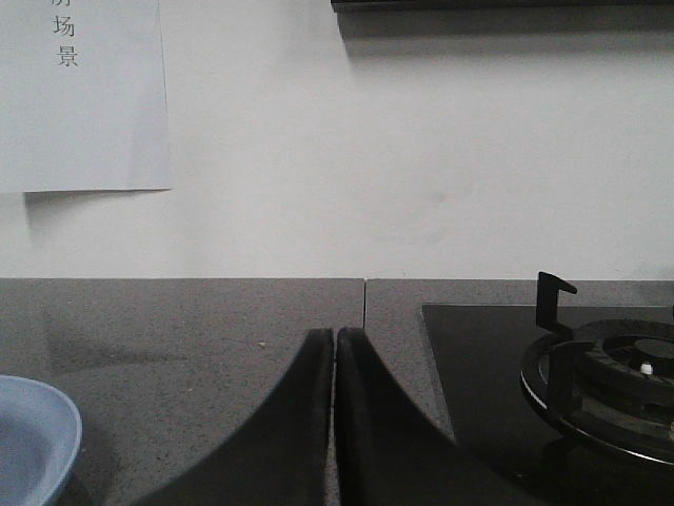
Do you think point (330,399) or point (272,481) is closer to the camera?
Point (272,481).
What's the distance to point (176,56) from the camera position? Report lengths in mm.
614 mm.
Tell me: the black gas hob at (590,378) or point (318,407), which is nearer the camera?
Point (318,407).
